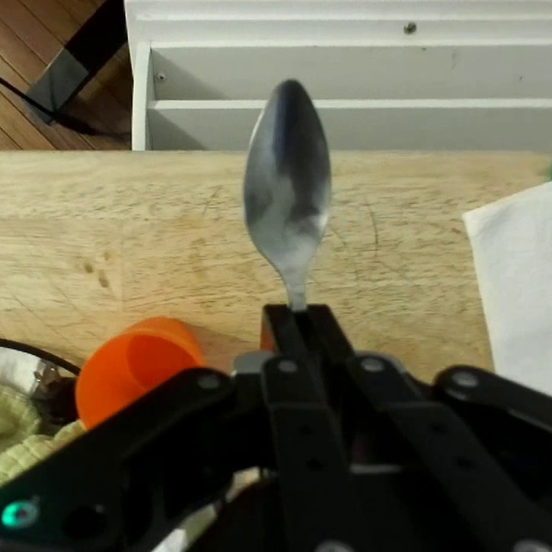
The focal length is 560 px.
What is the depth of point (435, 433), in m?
0.10
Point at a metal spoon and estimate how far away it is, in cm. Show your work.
Location: (288, 176)
Edges: (287, 80), (287, 296)
Size in pixels = 296 - 80 = 216 px
Actual size ~ 6.2 cm
Distance from the camera = focal length * actual size / size in pixels = 560 * 6.2 / 216 = 16.1 cm
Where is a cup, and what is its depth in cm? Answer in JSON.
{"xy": [113, 379], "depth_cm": 34.2}
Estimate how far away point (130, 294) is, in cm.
39.0
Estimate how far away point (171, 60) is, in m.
0.48
